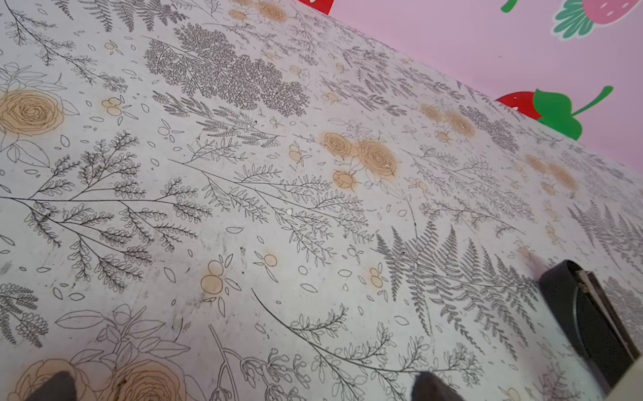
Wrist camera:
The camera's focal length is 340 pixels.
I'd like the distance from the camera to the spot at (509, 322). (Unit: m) 0.294 metres
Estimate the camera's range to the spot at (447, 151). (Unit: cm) 40.4 centimetres
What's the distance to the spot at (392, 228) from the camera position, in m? 0.290 metres
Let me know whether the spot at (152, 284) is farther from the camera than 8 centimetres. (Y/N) Y
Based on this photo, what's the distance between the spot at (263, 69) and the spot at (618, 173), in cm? 54.6 centimetres
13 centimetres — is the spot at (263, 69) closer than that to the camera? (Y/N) N
